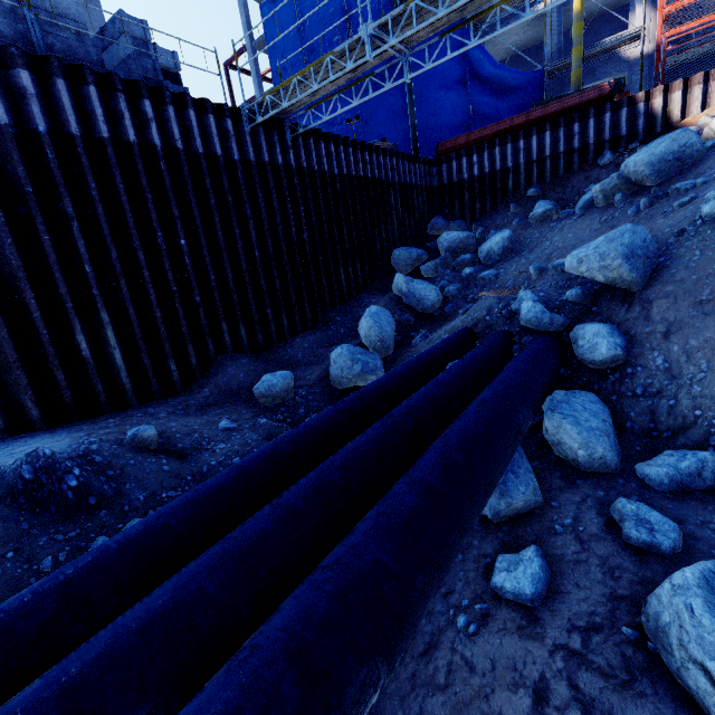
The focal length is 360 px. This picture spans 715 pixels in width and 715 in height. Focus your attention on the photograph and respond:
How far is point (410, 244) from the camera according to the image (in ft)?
53.4

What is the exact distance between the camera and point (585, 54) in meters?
17.7

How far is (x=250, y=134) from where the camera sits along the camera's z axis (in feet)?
31.9

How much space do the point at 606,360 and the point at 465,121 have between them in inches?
858

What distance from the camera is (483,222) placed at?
1625 centimetres

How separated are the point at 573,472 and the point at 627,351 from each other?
93.1 inches

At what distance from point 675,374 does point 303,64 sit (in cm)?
3272

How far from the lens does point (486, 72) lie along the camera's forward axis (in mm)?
19938

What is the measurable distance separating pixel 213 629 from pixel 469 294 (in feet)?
36.4

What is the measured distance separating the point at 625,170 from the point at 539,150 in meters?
5.92

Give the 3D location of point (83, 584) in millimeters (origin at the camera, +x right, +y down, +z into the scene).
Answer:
(-1804, 1495, 2352)

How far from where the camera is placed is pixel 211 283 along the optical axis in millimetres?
8875

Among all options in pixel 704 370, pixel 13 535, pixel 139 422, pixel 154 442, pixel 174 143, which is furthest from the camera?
pixel 174 143

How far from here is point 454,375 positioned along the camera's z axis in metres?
5.04

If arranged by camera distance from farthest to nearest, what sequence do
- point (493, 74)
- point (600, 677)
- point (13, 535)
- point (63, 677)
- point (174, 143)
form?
point (493, 74) > point (174, 143) > point (13, 535) > point (600, 677) > point (63, 677)

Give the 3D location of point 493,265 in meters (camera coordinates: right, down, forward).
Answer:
(4.77, -3.24, 12.56)

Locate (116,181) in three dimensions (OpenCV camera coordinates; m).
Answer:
(-4.84, -3.54, 7.19)

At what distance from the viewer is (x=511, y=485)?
148 inches

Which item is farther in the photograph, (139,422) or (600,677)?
(139,422)

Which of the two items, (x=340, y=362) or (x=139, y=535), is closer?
(x=139, y=535)

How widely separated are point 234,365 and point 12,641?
6955mm

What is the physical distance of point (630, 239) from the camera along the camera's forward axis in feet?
20.1

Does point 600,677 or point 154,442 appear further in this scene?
point 154,442
